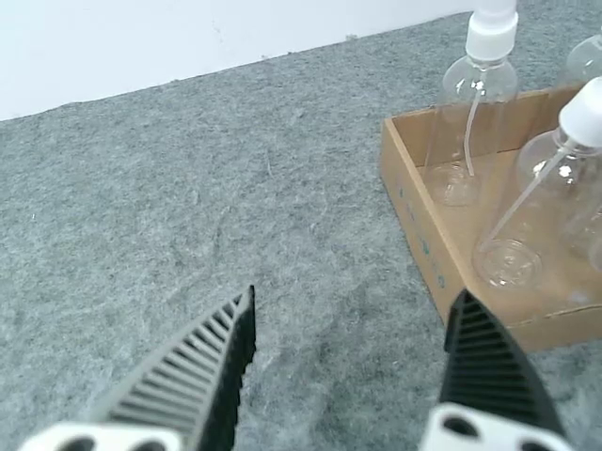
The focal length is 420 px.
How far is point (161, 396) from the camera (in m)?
0.084
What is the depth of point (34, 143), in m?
0.413
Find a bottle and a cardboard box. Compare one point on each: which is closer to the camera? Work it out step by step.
Bottle: pixel (480, 86), depth ≈ 23.7 cm
Cardboard box: pixel (552, 315), depth ≈ 20.2 cm
Depths: 20.2 < 23.7
Closer to the camera: cardboard box
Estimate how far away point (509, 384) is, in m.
0.086
